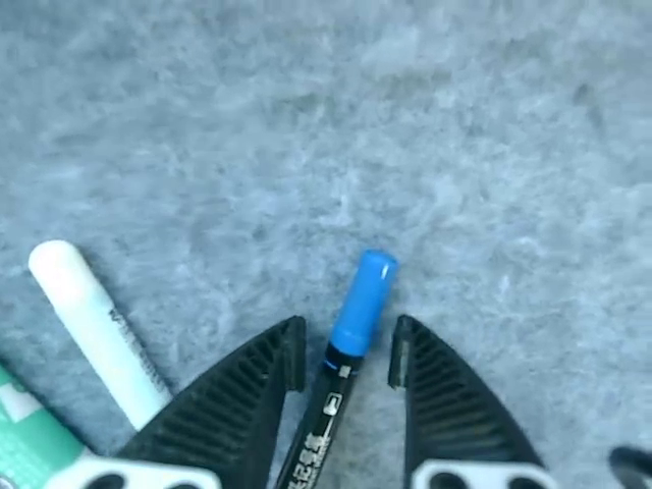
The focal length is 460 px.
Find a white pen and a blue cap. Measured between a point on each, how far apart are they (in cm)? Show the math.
White pen: pixel (92, 326), depth ~ 11.6 cm
Blue cap: pixel (362, 295), depth ~ 11.2 cm
Gap across the image ~ 6.8 cm
Depth gap = 11.6 - 11.2 = 0.4 cm
Total distance = sqrt(gap across the image**2 + depth gap**2) = sqrt(6.8**2 + 0.4**2) = 6.8 cm
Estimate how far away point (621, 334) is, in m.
0.12
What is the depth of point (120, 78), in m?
0.11
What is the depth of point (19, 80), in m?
0.11
